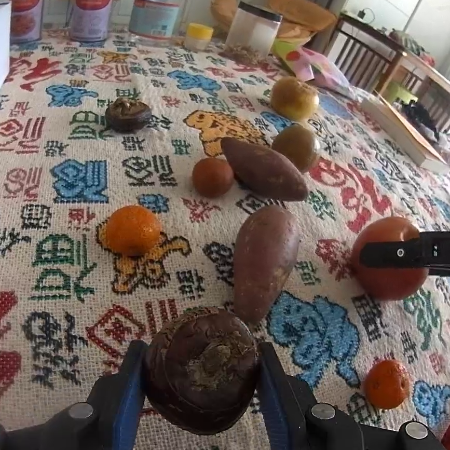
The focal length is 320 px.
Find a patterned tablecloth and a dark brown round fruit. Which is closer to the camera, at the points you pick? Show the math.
Patterned tablecloth: pixel (58, 256), depth ≈ 18.3 cm
Dark brown round fruit: pixel (203, 370), depth ≈ 10.4 cm
Comparison: 10.4 < 18.3
Closer to the camera: dark brown round fruit
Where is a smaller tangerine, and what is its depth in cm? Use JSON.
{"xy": [385, 383], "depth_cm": 16.7}
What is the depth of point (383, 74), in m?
1.534
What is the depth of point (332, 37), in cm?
184.0
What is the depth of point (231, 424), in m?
0.105
